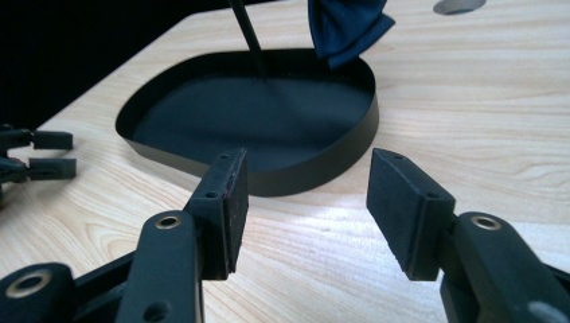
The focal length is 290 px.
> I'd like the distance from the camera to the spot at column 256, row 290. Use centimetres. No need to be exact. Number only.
17
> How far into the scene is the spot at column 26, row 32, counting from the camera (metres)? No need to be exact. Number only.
0.68
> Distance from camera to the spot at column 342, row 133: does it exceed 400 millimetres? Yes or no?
no
